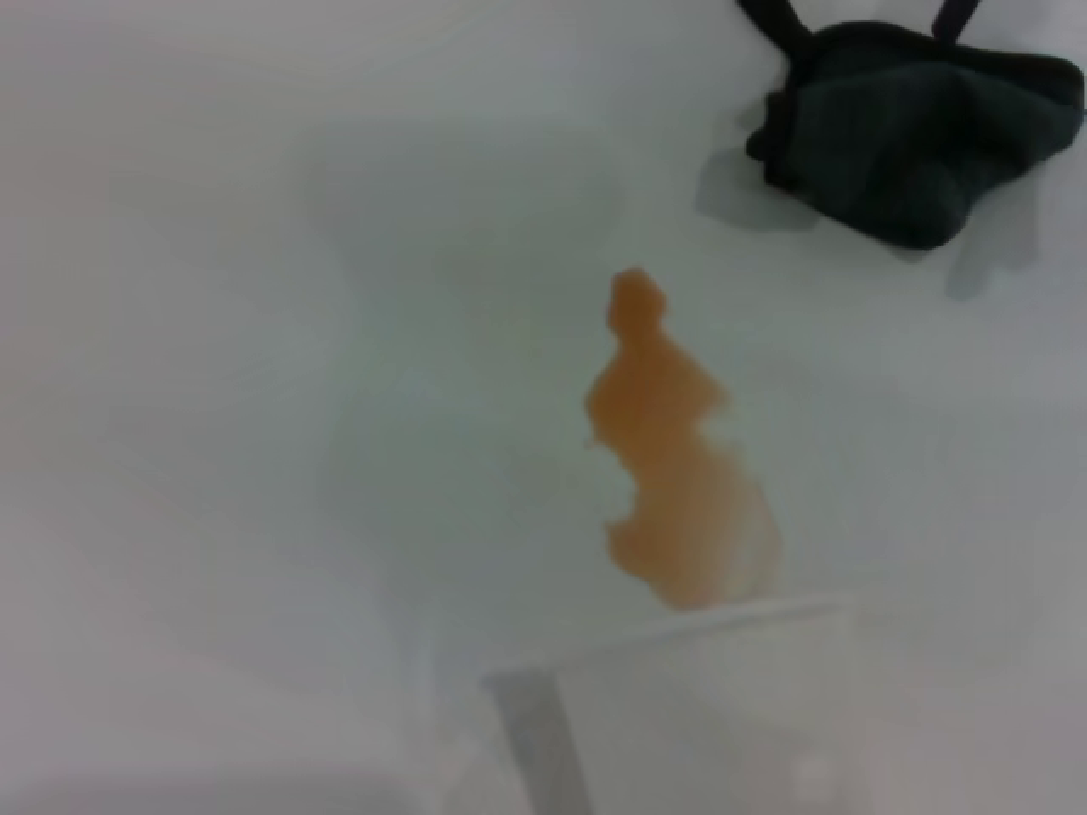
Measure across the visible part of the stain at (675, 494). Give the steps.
True span: about 9.5 cm
Opposite edges: (608, 315), (716, 603)
Apparent span = sqrt((716 - 608)^2 + (603 - 315)^2) = 308 px
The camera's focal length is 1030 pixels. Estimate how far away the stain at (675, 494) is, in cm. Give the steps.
Depth = focal length * true span / apparent span = 1030 * 9.5 / 308 = 31.8 cm
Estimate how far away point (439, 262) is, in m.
0.33
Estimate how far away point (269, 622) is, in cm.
26.9
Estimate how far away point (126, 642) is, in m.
0.26
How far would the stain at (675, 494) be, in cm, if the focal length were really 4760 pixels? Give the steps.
Depth = focal length * true span / apparent span = 4760 * 9.5 / 308 = 146.8 cm
